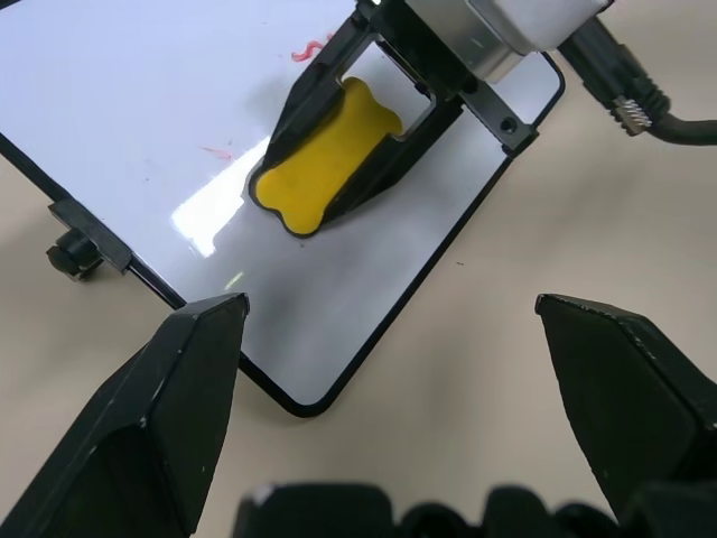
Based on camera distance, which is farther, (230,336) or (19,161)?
(19,161)

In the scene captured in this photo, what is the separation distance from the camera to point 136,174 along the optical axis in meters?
0.167

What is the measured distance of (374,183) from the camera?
0.175 meters

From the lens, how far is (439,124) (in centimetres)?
17.0

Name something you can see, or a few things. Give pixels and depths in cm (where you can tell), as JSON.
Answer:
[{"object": "drawings", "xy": [309, 48]}, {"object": "eraser", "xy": [318, 157], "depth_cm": 17.4}]

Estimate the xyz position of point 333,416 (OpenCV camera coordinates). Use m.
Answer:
(-0.011, 0.061, 0.185)

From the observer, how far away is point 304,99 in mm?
165

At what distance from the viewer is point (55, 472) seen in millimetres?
54

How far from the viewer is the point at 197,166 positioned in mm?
176

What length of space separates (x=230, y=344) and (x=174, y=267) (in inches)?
3.42

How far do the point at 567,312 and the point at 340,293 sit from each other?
108 millimetres

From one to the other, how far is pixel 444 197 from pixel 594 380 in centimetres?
14.4

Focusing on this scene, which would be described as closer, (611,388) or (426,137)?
(611,388)

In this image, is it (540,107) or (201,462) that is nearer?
(201,462)

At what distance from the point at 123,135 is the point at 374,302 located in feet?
0.392

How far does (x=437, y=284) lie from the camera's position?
21.3 centimetres

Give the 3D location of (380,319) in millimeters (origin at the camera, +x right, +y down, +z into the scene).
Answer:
(9, 21, 191)

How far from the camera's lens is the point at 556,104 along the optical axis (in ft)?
0.866
